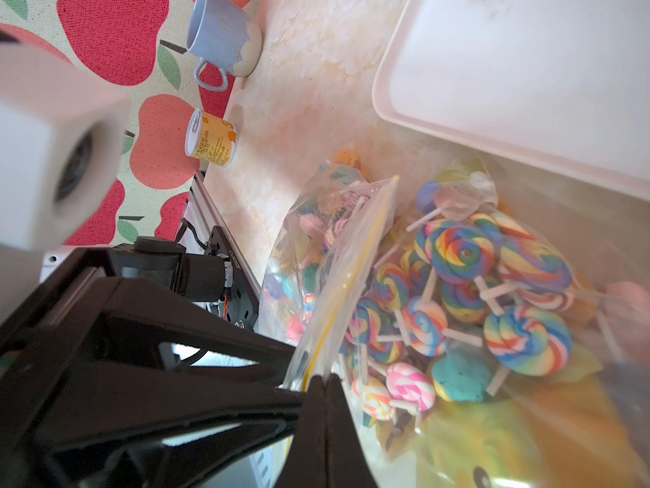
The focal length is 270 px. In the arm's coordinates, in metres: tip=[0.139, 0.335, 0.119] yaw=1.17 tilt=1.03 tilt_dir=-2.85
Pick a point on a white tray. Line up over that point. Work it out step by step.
White tray: pixel (570, 87)
Where the gripper would land: (414, 369)
Offset right in the picture ~ 0.078 m
Offset up in the picture ~ 0.131 m
Picture right, in the arm's axes = (cos(yaw), sin(yaw)) = (cos(1.17), sin(1.17)) = (0.390, 0.921)
Picture up, in the arm's axes = (-sin(yaw), cos(yaw)) = (-0.921, 0.390)
Move = offset right * picture right + offset up * picture up = 0.078 * (0.390, 0.921) + 0.131 * (-0.921, 0.390) = (-0.090, 0.123) m
New position = tip + move = (0.139, 0.335) + (-0.090, 0.123) = (0.049, 0.458) m
Distance to move = sqrt((-0.090)**2 + 0.123**2) = 0.152 m
Lined up already (within 0.02 m)? 0.152 >= 0.02, so no
